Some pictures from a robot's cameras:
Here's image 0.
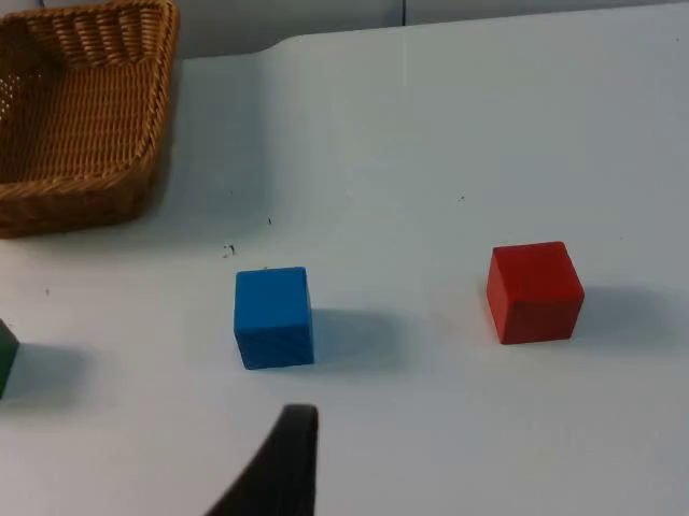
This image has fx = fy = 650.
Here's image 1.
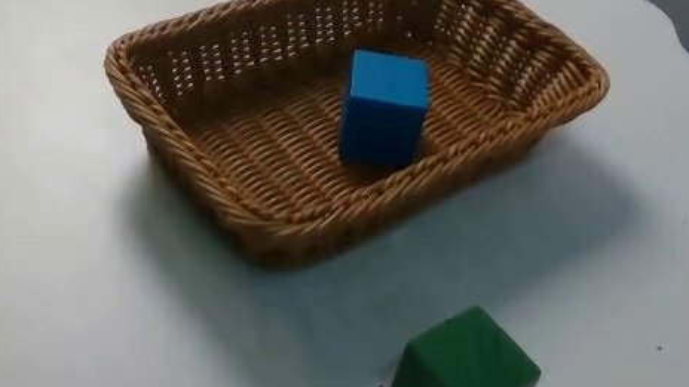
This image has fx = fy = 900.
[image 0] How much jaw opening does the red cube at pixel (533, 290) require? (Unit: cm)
7.0 cm.
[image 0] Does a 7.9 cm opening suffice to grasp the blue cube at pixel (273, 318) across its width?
Yes.
